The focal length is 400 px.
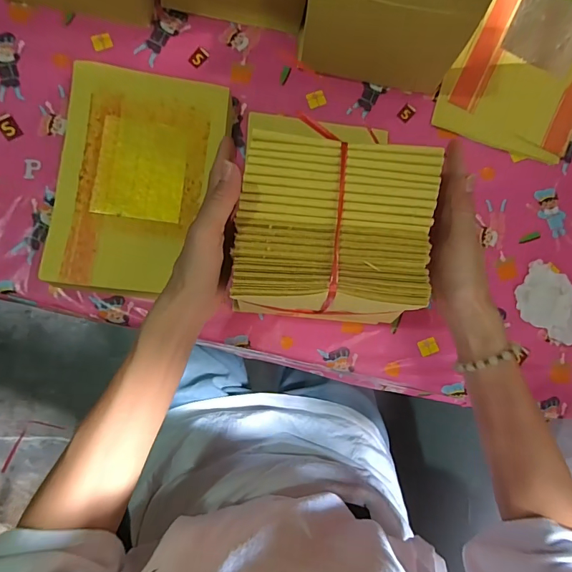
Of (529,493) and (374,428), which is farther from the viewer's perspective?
(374,428)

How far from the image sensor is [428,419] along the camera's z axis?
878mm

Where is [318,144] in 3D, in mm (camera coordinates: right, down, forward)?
(28, -116, 340)

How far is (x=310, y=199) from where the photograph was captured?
337 mm

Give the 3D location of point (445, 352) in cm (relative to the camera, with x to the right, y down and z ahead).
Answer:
(18.0, 7.5, 43.7)

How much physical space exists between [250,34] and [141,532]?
57.8 cm

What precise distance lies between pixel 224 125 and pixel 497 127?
12.66 inches

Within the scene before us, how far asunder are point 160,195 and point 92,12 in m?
0.226

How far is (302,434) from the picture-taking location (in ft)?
1.822

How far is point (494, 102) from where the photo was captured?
0.486 meters

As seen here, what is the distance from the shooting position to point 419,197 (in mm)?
341

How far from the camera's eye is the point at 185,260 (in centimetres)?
30.7

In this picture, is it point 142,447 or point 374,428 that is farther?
point 374,428

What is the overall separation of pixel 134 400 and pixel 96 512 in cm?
8.7

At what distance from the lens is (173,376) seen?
0.335 m

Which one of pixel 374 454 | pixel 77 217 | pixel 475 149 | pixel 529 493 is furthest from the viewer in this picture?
pixel 374 454

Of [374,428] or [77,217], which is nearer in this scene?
[77,217]

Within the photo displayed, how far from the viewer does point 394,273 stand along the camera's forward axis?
33.0 cm

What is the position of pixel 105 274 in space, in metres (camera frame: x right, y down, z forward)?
(-0.179, -0.010, 0.413)

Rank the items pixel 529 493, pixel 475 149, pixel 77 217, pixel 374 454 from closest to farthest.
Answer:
pixel 529 493, pixel 77 217, pixel 475 149, pixel 374 454

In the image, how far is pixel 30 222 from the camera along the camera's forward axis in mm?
443

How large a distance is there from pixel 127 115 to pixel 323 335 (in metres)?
0.311

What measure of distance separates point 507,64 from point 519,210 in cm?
17.9
